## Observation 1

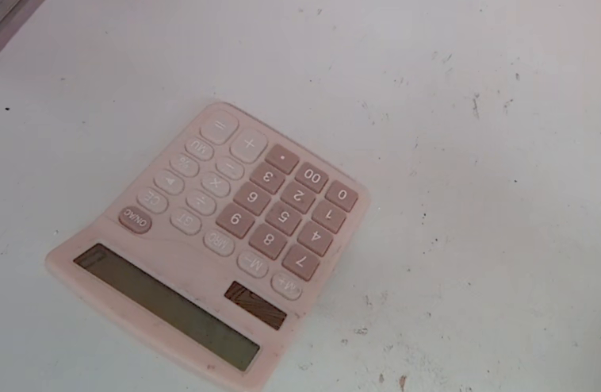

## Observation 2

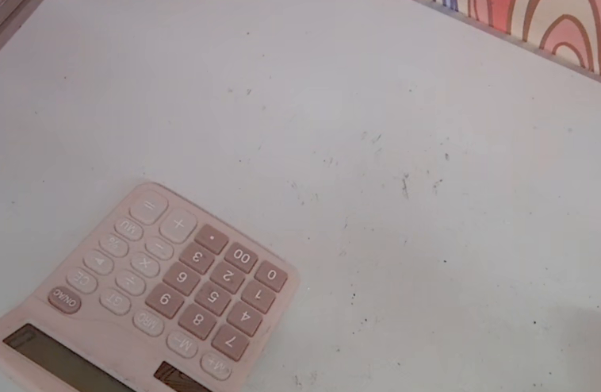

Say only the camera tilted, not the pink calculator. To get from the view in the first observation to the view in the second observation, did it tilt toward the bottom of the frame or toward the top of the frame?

toward the top of the frame

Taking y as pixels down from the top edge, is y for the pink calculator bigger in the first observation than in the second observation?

no

